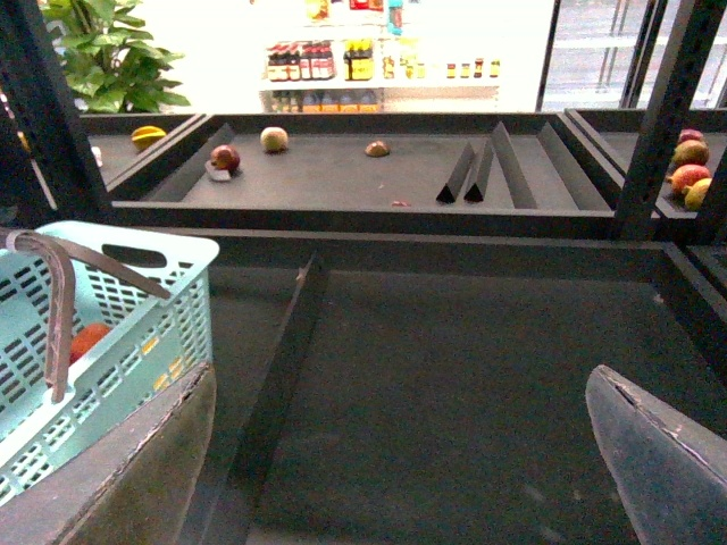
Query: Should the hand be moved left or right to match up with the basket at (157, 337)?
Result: Left.
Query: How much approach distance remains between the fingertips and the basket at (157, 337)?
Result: 30.3 cm.
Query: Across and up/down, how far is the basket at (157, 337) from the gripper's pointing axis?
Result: Left by 22.7 cm; down by 22.3 cm.
